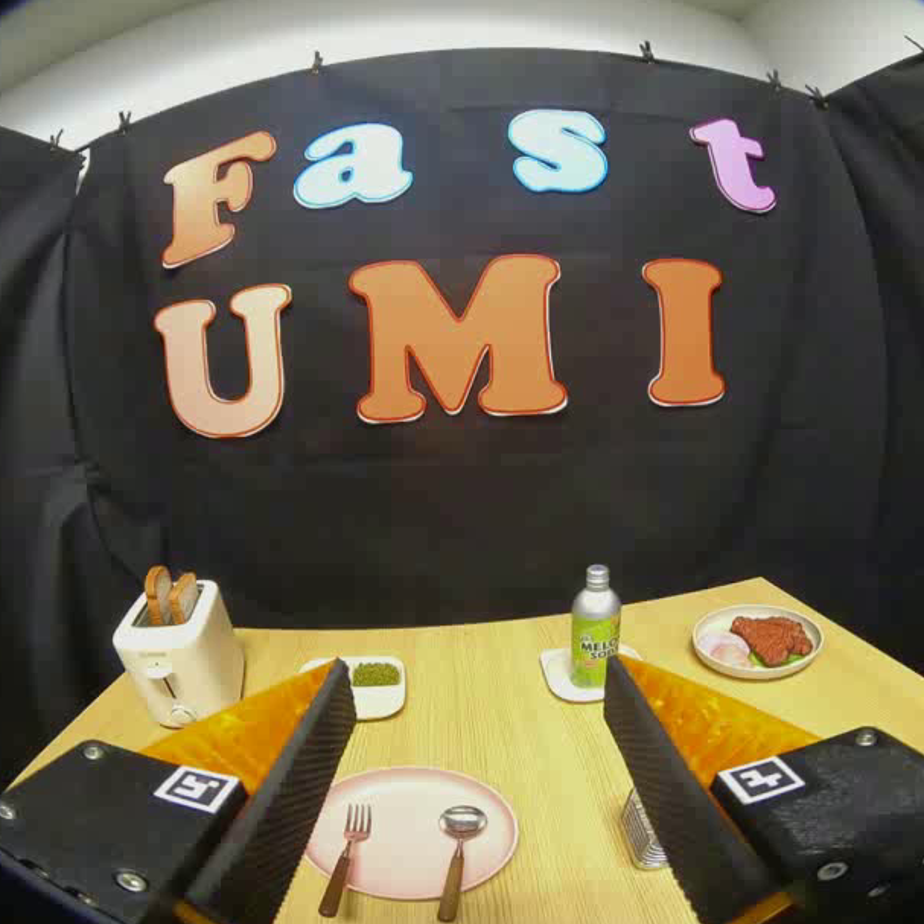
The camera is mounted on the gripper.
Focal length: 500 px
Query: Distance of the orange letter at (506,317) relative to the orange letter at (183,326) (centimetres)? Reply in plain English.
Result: Looks like 60.4 cm.
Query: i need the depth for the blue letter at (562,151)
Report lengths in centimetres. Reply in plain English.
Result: Around 71.6 cm.
